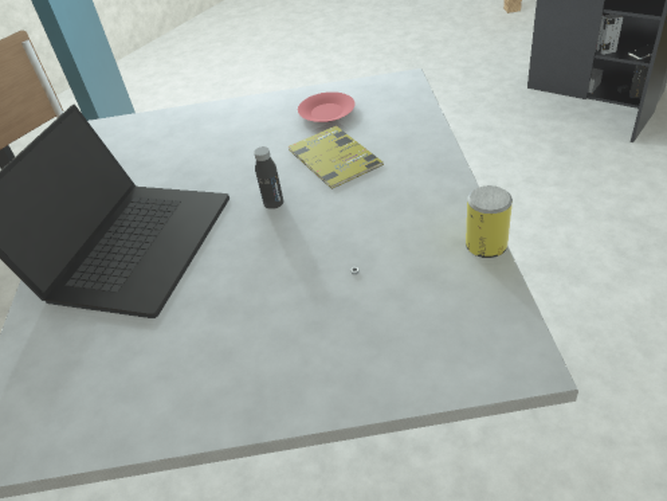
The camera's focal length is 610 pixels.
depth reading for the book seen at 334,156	1.34 m.
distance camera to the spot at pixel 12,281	2.41 m.
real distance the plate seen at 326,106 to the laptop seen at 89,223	0.63 m.
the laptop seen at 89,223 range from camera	1.22 m.
